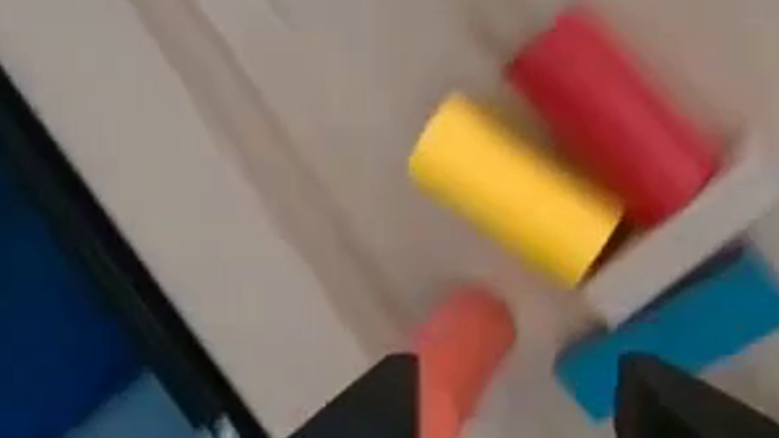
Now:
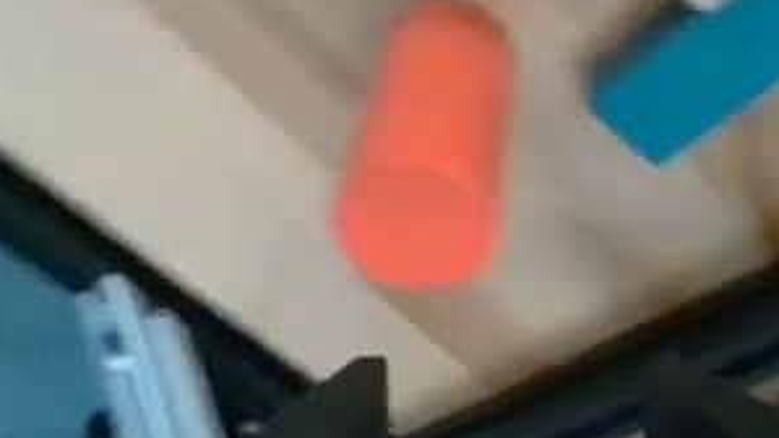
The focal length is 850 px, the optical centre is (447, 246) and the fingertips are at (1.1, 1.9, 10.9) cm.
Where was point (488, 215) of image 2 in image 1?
[468, 428]
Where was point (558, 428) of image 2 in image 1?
out of view
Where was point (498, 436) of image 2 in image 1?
out of view
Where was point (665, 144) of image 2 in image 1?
[605, 407]
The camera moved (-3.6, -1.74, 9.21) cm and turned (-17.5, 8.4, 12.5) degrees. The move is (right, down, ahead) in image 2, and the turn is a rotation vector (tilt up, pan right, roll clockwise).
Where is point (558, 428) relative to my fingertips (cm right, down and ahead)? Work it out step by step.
In image 1: out of view, so can't triangulate
Depth ≈ 24.0 cm
Right of the camera = (x - centre x) · depth / focal length = (558 - 447) · 24.0 / 850 = 3.1 cm
Down from the camera = (y - centre y) · depth / focal length = (428 - 246) · 24.0 / 850 = 5.1 cm
From the fingertips = (right, down, depth) - fingertips = (3.1, 5.1, 24.0) - (1.1, 1.9, 10.9) = (2.0, 3.2, 13.1) cm
Is that point where the fingertips would close? no
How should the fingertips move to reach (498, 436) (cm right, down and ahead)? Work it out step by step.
In image 1: out of view, so can't triangulate
Depth ≈ 25.2 cm
Right of the camera = (x - centre x) · depth / focal length = (498 - 447) · 25.2 / 850 = 1.5 cm
Down from the camera = (y - centre y) · depth / focal length = (436 - 246) · 25.2 / 850 = 5.6 cm
From the fingertips = (right, down, depth) - fingertips = (1.5, 5.6, 25.2) - (1.1, 1.9, 10.9) = (0.4, 3.7, 14.3) cm
Is that point where the fingertips would close? no
